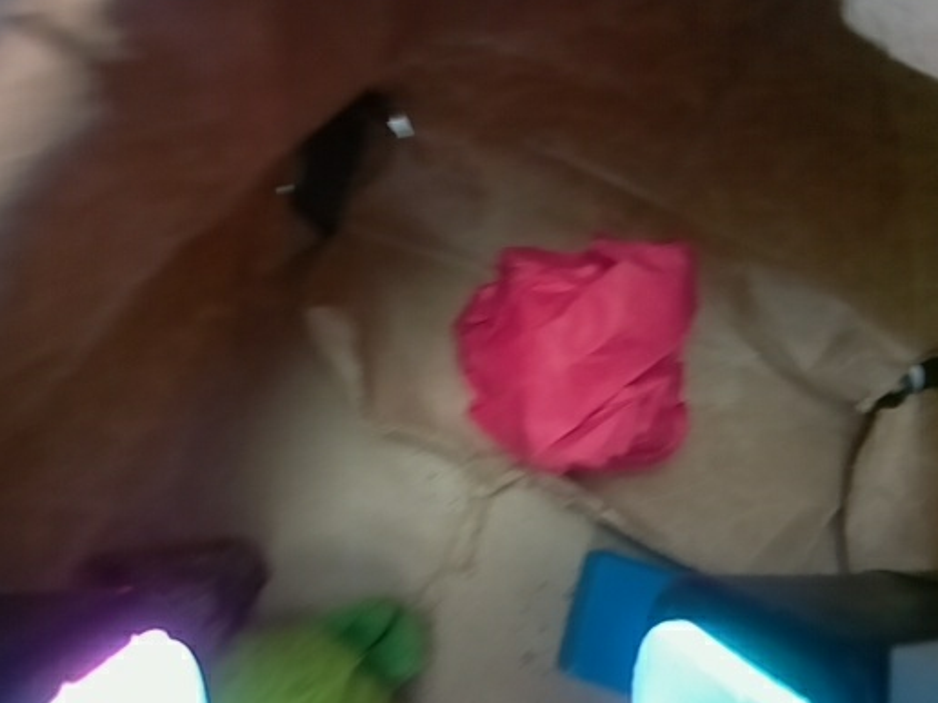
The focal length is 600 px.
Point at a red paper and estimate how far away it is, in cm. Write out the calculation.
Location: (571, 338)
Edge pixels: (574, 252), (581, 470)
Size in the image = sqrt((581 - 574)**2 + (470 - 252)**2) = 218 px
Real size ~ 4.6 cm
Distance = focal length * real size / size in the image = 600 * 4.6 / 218 = 12.7 cm
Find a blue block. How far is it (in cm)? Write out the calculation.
Location: (620, 585)
Edge pixels: (596, 684), (638, 560)
Size in the image = sqrt((638 - 596)**2 + (684 - 560)**2) = 131 px
Real size ~ 3.2 cm
Distance = focal length * real size / size in the image = 600 * 3.2 / 131 = 14.7 cm
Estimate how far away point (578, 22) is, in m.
0.110
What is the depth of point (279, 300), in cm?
17.1
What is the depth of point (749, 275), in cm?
14.5
